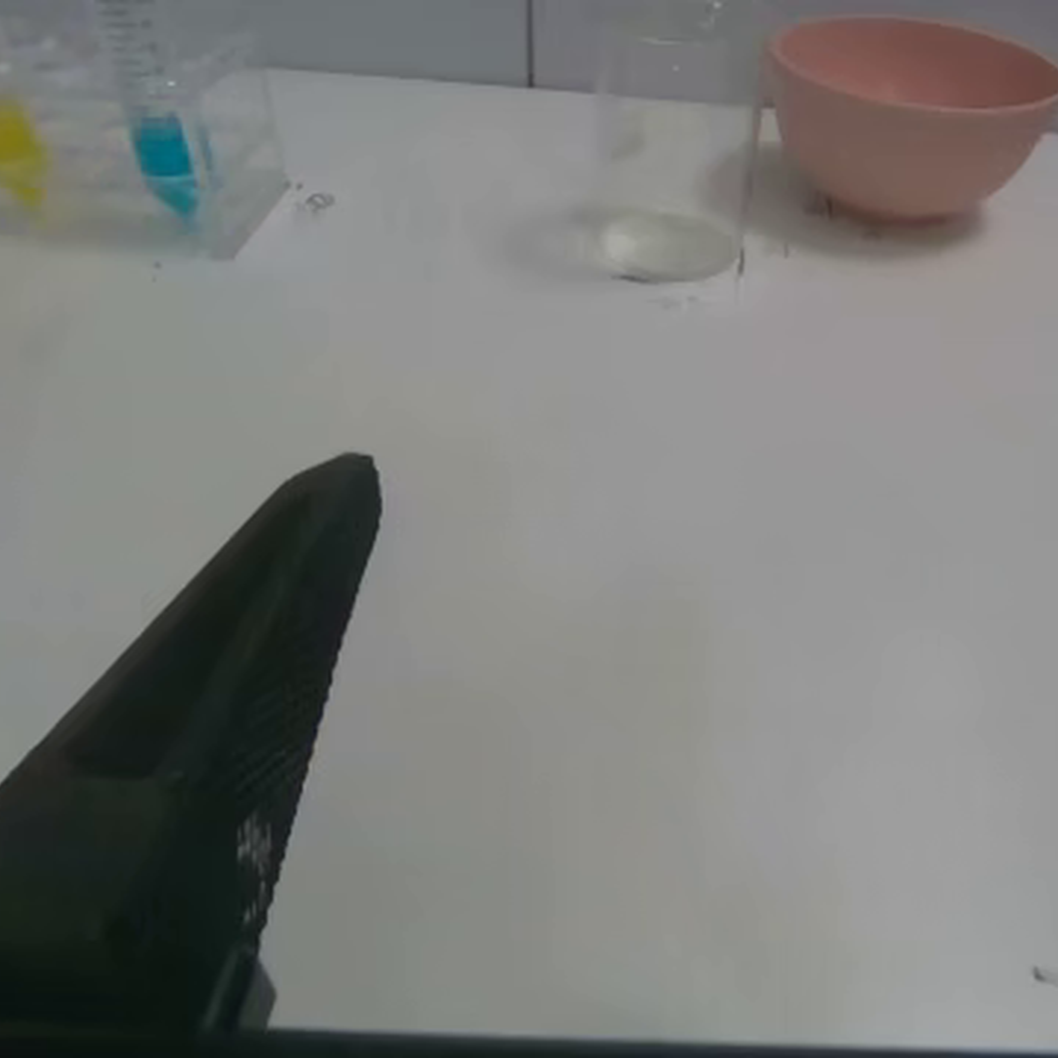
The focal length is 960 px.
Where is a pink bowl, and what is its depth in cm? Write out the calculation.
Location: (909, 116)
Endpoints: (780, 119), (1053, 119)
Size in pixels = 1053 - 780 = 273 px
Real size: about 12.7 cm
Distance from the camera = focal length * real size / size in pixels = 960 * 12.7 / 273 = 44.7 cm
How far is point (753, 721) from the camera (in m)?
0.264
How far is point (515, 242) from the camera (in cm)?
46.4
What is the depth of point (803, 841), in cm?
23.8
